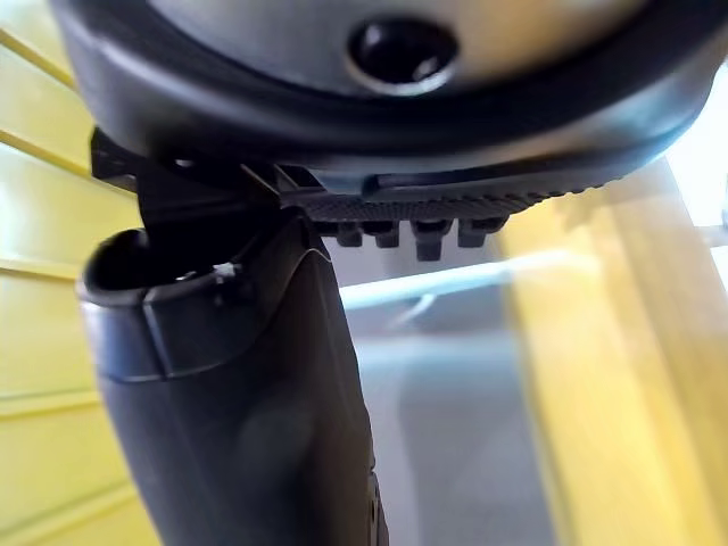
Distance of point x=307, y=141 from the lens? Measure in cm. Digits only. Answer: 5.5
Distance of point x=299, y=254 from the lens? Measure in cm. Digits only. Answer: 6.9
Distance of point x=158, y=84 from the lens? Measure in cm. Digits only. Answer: 4.8
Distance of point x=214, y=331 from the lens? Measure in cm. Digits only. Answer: 5.1
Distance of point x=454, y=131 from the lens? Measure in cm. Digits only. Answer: 5.4
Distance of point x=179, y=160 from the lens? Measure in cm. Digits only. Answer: 6.2
